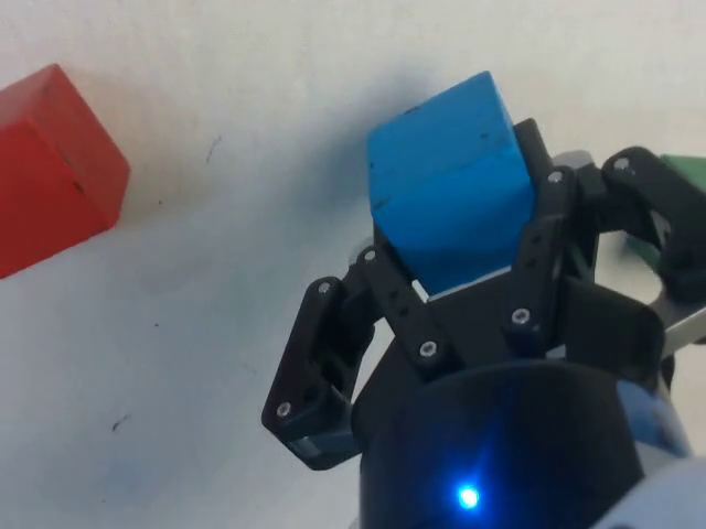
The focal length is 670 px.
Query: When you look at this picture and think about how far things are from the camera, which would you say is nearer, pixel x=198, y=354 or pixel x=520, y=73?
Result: pixel x=520, y=73
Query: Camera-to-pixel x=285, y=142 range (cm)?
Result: approximately 28.7cm
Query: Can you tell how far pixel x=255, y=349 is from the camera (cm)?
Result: approximately 35.5cm
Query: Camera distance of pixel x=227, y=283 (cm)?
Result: approximately 32.7cm
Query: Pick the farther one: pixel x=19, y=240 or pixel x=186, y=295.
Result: pixel x=186, y=295
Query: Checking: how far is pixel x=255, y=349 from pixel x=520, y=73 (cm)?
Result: approximately 18.8cm
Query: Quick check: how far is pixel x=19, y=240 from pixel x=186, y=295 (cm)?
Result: approximately 9.7cm
